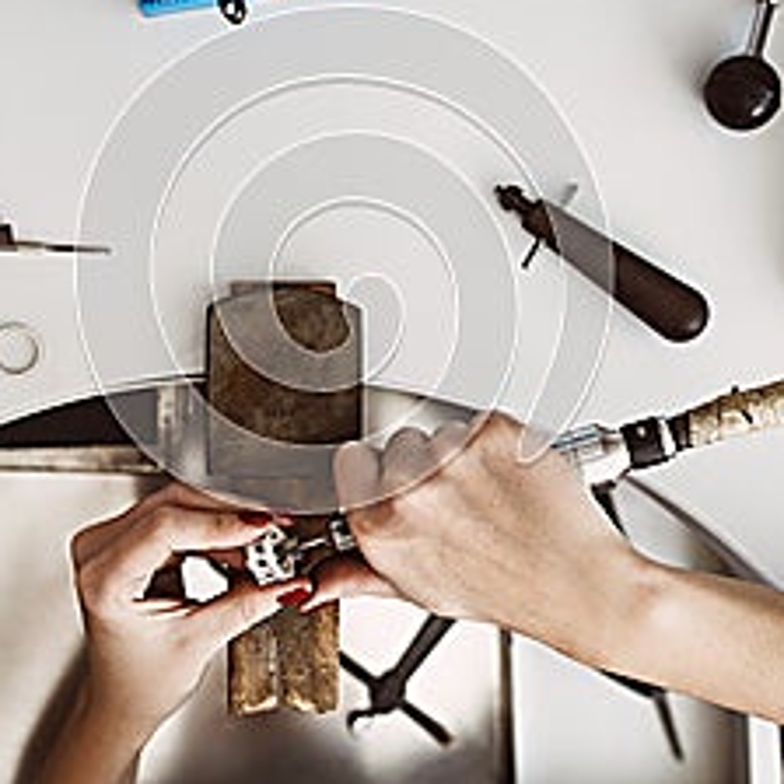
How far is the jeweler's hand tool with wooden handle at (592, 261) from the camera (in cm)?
105.2
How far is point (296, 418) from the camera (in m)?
1.005
